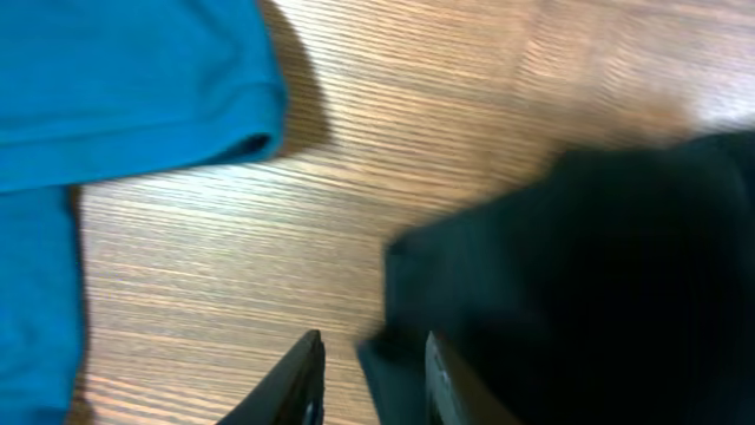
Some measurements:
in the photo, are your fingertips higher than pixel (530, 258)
No.

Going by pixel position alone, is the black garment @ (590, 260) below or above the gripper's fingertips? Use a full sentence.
The black garment @ (590, 260) appears above the gripper's fingertips in the camera image.

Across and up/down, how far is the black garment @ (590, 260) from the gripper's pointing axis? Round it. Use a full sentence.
In gripper coordinates, pointing the fingers straight at the black garment @ (590, 260) calls for a shift of 10 cm to the right and 3 cm down.

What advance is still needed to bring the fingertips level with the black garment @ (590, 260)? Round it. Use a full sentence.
In the pointing direction, the distance still to close between the jaws and the black garment @ (590, 260) is 8 cm.

